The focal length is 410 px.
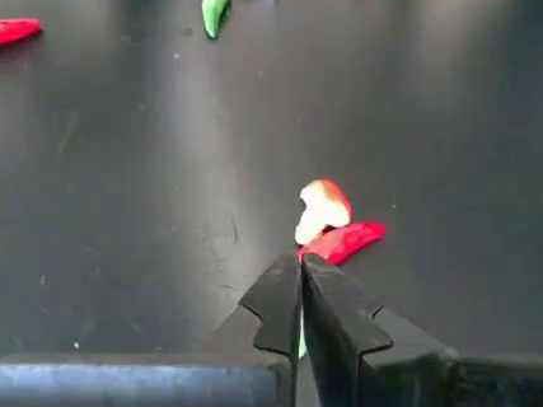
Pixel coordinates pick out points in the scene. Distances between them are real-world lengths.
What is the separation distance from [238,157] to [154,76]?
0.080 metres

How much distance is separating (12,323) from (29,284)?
0.060ft

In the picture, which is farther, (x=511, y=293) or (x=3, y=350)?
(x=511, y=293)

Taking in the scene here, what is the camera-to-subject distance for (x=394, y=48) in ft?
0.921

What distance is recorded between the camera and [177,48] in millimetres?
269

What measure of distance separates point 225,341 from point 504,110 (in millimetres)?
264

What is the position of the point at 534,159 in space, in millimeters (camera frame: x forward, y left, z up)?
(243, -155, 26)

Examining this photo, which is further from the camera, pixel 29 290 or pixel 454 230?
pixel 454 230

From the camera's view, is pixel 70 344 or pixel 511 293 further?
pixel 511 293

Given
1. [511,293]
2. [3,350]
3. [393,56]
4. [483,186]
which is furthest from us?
[393,56]

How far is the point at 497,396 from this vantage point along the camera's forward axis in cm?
3.6

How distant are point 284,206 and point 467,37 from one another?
0.632 ft

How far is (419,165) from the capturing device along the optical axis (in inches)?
9.27

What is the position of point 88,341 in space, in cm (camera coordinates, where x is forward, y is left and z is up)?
(17.9, 8.1, -6.1)

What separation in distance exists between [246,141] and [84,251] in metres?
0.103

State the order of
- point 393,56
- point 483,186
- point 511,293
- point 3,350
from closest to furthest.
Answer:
point 3,350
point 511,293
point 483,186
point 393,56

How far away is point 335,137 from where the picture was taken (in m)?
0.241

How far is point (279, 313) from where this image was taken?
2.77 inches

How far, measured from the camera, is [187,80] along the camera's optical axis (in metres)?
0.256

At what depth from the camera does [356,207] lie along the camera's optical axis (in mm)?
219

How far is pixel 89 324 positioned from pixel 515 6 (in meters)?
0.360

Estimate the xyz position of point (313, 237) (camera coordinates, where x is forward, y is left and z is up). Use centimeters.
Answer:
(19.8, -2.0, -1.6)

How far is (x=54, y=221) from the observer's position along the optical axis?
0.206m
